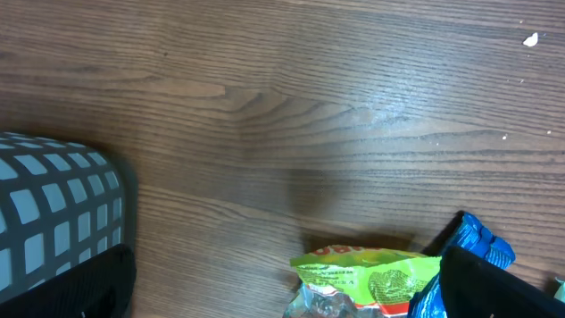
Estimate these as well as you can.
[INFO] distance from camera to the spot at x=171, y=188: 0.328 meters
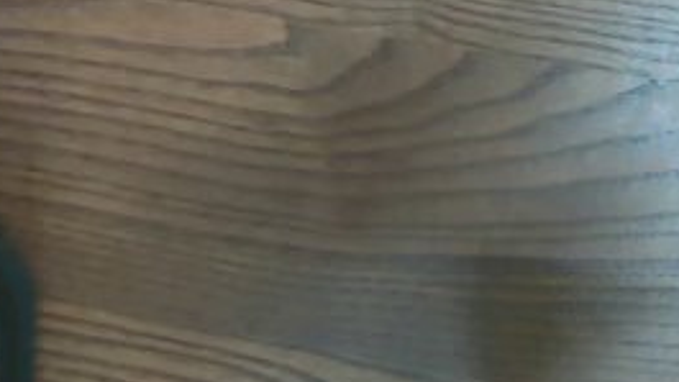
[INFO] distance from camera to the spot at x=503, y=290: 0.300 meters
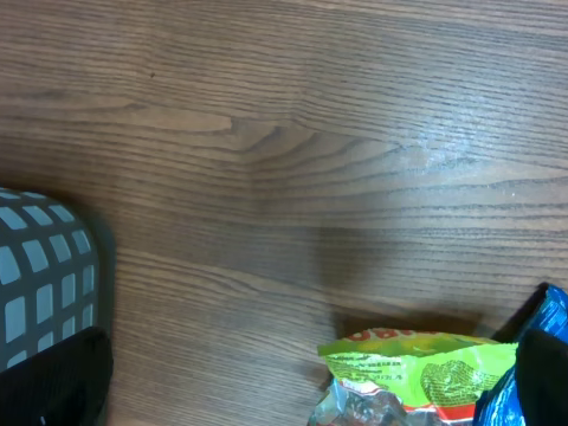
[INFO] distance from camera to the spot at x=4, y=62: 0.338 meters
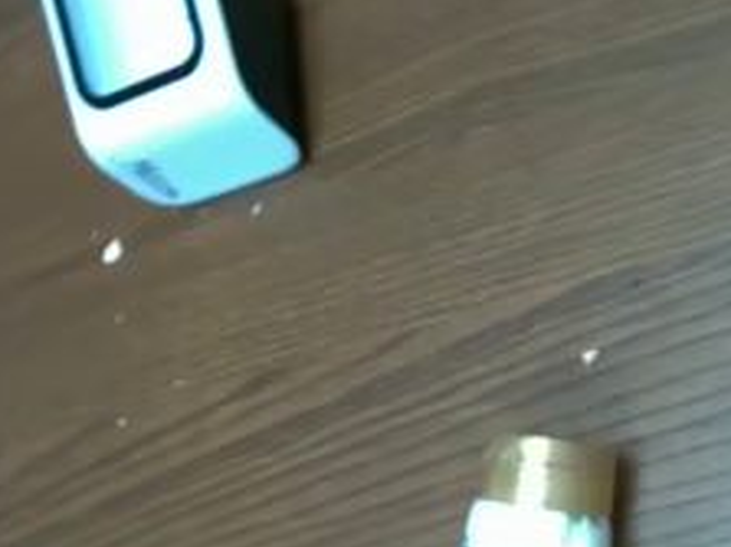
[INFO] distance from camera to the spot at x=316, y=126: 0.515 meters
